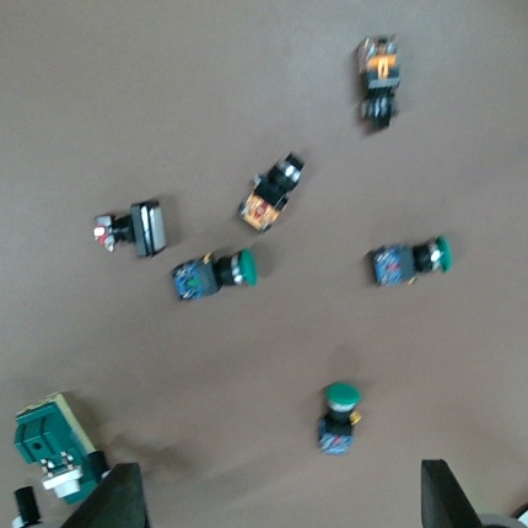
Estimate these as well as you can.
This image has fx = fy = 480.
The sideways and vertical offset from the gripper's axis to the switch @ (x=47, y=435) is 10.2 in left and 4.6 in down.
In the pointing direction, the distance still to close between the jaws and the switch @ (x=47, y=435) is 12.1 in.
